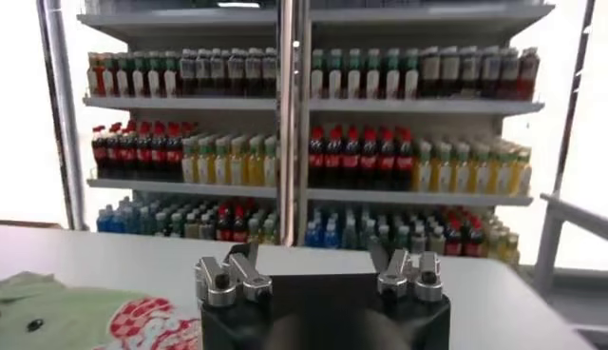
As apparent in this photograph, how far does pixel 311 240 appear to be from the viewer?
4.351 feet

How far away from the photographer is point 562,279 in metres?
1.825

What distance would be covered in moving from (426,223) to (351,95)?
24.89 inches

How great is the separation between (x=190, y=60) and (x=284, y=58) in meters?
0.452

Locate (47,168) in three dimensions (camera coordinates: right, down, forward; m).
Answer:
(-1.813, -0.070, 2.171)

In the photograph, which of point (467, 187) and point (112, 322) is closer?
point (112, 322)

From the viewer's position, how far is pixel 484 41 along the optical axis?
141.7cm

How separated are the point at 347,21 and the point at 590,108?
1.387m

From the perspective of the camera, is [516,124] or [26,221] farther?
[26,221]

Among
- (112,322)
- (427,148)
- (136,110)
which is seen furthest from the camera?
(136,110)

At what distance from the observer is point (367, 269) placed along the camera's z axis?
0.512 meters

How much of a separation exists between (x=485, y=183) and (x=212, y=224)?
1.132 m

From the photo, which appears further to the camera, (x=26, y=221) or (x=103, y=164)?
(x=26, y=221)

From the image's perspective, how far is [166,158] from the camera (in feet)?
4.461

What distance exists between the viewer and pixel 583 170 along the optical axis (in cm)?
168.3

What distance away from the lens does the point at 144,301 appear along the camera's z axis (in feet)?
1.188

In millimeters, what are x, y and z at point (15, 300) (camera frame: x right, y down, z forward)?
(-321, 133, 344)

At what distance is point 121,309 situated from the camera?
1.139 ft

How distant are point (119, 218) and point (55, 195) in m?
1.206

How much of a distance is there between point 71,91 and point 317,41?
1.697m

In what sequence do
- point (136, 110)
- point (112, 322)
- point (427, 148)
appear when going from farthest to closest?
point (136, 110) → point (427, 148) → point (112, 322)

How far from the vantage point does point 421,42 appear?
1424 millimetres

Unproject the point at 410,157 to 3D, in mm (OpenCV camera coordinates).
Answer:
(405, -84, 1236)
